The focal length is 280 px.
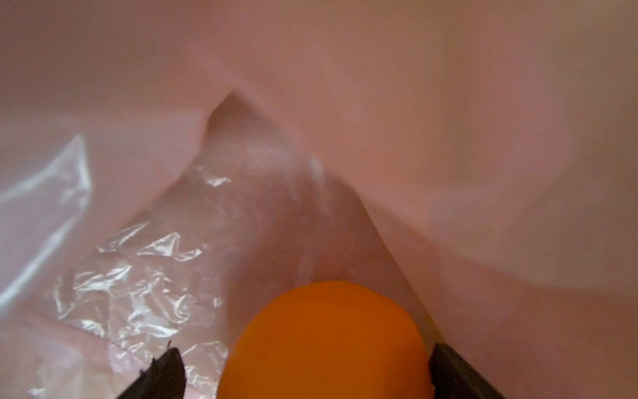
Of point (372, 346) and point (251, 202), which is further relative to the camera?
point (251, 202)

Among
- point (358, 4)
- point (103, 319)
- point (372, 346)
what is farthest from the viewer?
point (358, 4)

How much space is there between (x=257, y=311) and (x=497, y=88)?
153 millimetres

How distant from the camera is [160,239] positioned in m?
0.118

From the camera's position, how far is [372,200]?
130 mm

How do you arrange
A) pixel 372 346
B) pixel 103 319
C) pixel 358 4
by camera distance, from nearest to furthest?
pixel 372 346 < pixel 103 319 < pixel 358 4

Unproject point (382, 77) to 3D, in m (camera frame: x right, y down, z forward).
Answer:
(0.030, -0.054, 0.136)

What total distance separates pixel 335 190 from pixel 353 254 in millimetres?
28

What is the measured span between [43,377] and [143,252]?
60mm

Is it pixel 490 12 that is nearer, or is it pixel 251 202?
pixel 251 202

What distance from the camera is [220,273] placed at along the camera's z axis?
12.0cm

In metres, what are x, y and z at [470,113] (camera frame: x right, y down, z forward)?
(0.074, -0.039, 0.140)

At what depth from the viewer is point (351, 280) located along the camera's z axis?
0.413 ft

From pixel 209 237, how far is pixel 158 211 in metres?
0.024

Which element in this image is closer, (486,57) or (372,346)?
(372,346)

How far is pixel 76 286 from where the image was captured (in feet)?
0.369

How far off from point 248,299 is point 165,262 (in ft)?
0.125

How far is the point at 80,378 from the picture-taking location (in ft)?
0.364

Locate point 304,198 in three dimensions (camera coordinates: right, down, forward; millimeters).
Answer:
(-7, 0, 126)

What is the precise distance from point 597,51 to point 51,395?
0.295 metres

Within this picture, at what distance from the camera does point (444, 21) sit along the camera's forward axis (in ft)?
0.464

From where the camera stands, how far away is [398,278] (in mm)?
129

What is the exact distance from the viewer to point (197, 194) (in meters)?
0.121
